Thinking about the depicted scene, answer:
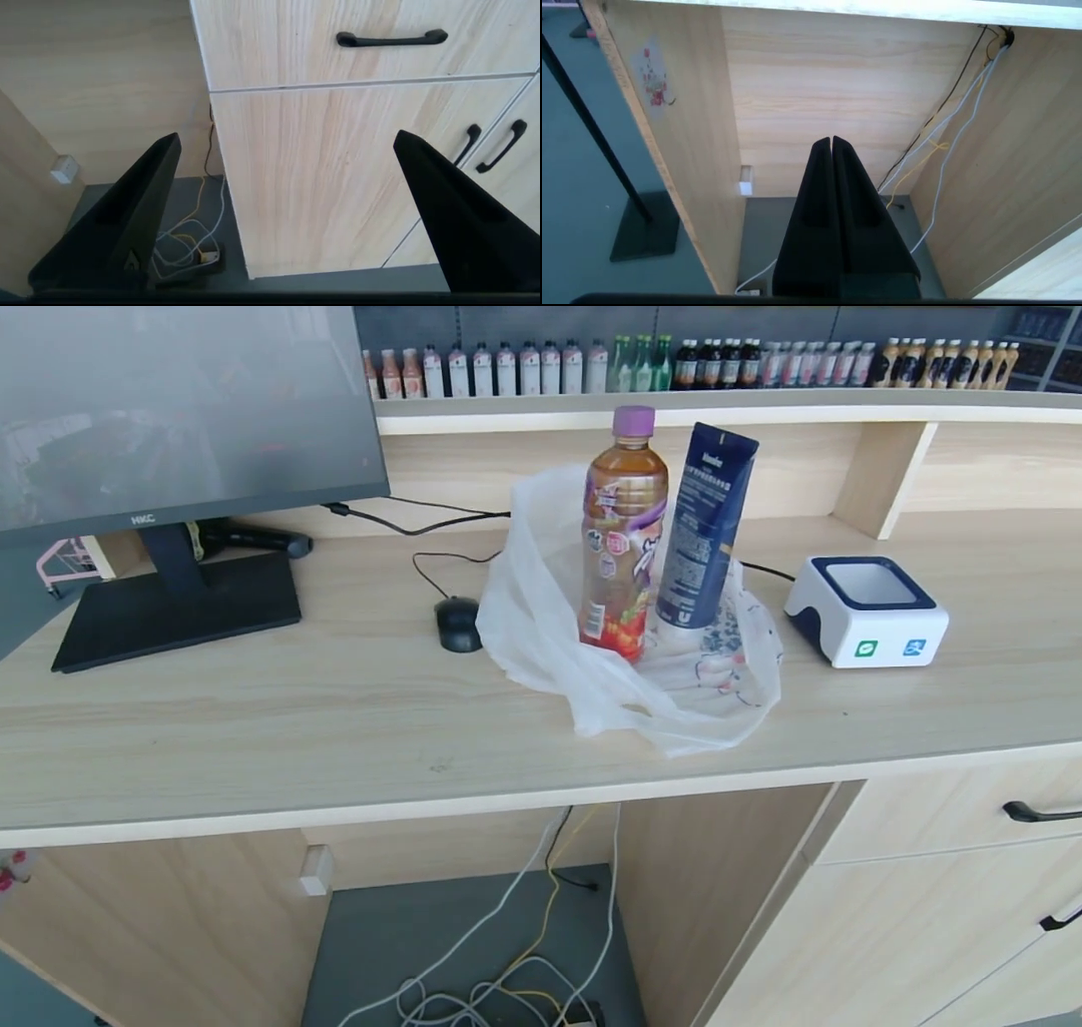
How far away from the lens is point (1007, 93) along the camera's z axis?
735 mm

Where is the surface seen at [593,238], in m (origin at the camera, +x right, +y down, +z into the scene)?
(-0.712, 0.254, 0.946)

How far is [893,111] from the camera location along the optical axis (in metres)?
0.916

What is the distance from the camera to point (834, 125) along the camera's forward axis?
93.8 cm

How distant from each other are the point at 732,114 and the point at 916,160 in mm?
690

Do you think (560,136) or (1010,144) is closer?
(1010,144)

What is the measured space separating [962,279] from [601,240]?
1169mm

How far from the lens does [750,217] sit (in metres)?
1.103

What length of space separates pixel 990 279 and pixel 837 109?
25.46 inches

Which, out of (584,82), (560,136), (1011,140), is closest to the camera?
(1011,140)

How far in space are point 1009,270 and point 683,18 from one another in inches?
35.83

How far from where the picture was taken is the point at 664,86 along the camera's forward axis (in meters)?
0.357

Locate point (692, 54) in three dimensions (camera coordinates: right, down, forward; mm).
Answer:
(-192, -175, 467)

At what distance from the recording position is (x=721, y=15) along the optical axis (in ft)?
2.169

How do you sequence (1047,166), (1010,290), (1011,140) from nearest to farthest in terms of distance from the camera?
(1047,166) → (1011,140) → (1010,290)

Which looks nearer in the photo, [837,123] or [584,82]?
[837,123]

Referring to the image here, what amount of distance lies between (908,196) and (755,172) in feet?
2.130

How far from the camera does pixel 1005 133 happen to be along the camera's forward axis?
2.427 feet

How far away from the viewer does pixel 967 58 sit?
797mm

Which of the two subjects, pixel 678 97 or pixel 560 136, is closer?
pixel 678 97

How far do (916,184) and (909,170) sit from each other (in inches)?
2.85

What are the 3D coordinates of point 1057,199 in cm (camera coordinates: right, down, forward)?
(53.6, 8.2, 61.6)

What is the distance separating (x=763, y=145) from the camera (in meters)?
0.968
